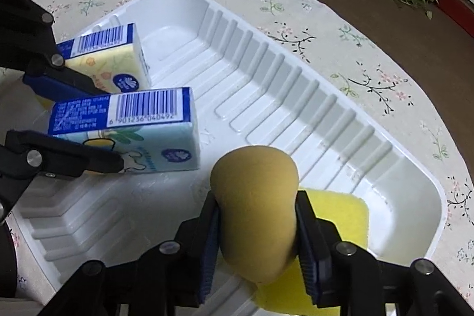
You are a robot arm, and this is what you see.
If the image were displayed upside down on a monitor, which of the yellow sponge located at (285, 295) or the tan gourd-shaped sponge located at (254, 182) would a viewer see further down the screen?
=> The tan gourd-shaped sponge
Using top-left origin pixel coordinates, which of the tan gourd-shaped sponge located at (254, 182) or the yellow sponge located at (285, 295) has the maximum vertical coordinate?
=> The yellow sponge
